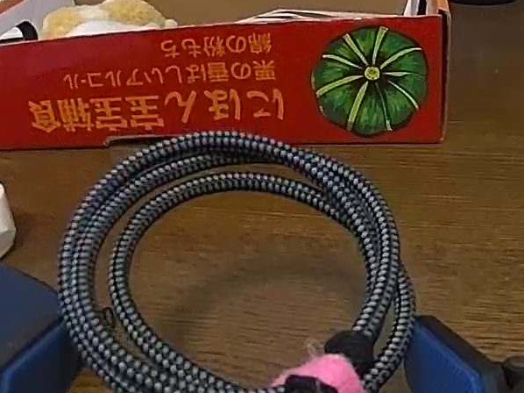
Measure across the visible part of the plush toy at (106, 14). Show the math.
Real size ≈ 8.9 cm
Edge pixels: (43, 21), (158, 10)
Size in pixels = √((158 - 43)² + (21 - 10)²) = 116 px
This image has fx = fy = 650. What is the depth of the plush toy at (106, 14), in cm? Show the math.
Depth = focal length × real size / size in pixels = 650 × 8.9 / 116 = 49.9 cm
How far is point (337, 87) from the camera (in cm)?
32.7
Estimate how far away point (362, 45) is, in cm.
31.2
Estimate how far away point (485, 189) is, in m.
0.288
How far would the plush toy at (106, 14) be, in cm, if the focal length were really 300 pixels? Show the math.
Depth = focal length × real size / size in pixels = 300 × 8.9 / 116 = 23.0 cm
